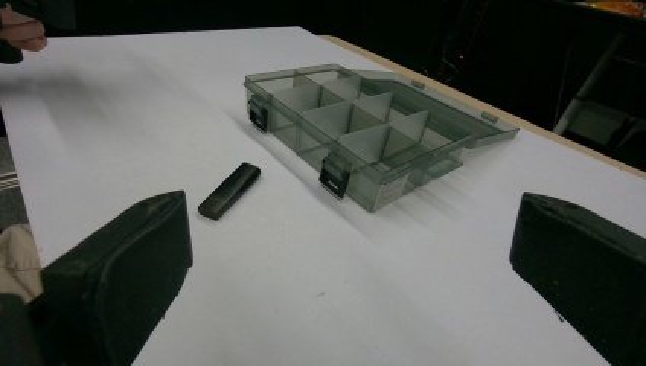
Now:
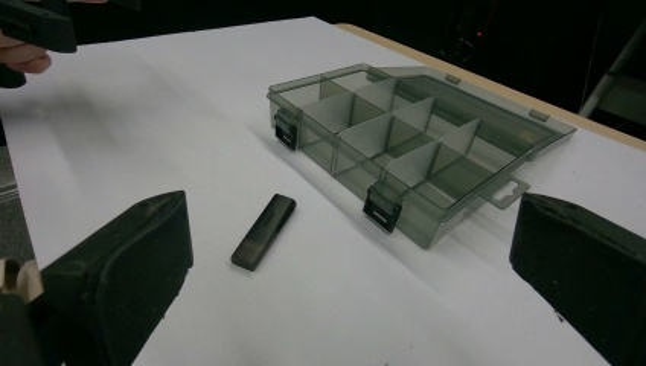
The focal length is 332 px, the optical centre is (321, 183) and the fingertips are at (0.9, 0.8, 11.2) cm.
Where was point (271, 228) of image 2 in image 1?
[236, 188]
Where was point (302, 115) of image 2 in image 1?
[272, 99]
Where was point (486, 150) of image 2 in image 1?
[434, 138]
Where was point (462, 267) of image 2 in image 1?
[401, 228]
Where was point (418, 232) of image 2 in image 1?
[364, 198]
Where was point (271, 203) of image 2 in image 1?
[239, 169]
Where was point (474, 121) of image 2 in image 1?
[423, 112]
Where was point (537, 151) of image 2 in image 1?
[476, 139]
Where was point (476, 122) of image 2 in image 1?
[425, 113]
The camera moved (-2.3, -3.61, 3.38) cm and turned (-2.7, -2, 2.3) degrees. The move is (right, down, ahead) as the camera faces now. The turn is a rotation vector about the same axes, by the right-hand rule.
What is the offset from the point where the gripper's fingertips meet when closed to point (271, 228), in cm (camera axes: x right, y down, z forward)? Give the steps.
In image 1: (236, 188)
Lens distortion: small
Without the rotation = (236, 188) rotated by (2.7, 2, -2.3) degrees = (248, 176)
Disparity in y = 176 - 228 = -52 px
Pixels from centre = 176 - 183 = -7 px
Depth = (focal length * move down - pixels from centre * move ahead) / disparity = (332 * (-3.61) - (-7) * 3.38) / (-52) = (-1198.52 - (-23.66)) / (-52) = -1174.86 / (-52) = 22.6 cm
Right of the camera = (x - centre x) * depth / focal length = (271 - 321) * 22.6 / 332 = -3.4 cm
Down from the camera = (y - centre y) * depth / focal length = (228 - 183) * 22.6 / 332 = 3.1 cm
Offset = (right, down, depth) - fingertips = (-3.4, 3.1, 22.6) - (0.9, 0.8, 11.2) = (-4.3, 2.3, 11.4) cm
Between the fingers? no
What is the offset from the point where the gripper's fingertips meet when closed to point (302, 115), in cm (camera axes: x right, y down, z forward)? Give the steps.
In image 1: (272, 99)
Lens distortion: small
Without the rotation = (272, 99) rotated by (2.7, 2, -2.3) degrees = (280, 84)
Disparity in y = 84 - 115 = -31 px
Pixels from centre = 84 - 183 = -99 px
Depth = (focal length * move down - pixels from centre * move ahead) / disparity = (332 * (-3.61) - (-99) * 3.38) / (-31) = (-1198.52 - (-334.62)) / (-31) = -863.9 / (-31) = 27.9 cm
Right of the camera = (x - centre x) * depth / focal length = (302 - 321) * 27.9 / 332 = -1.6 cm
Down from the camera = (y - centre y) * depth / focal length = (115 - 183) * 27.9 / 332 = -5.7 cm
Offset = (right, down, depth) - fingertips = (-1.6, -5.7, 27.9) - (0.9, 0.8, 11.2) = (-2.5, -6.5, 16.7) cm
Between the fingers? no
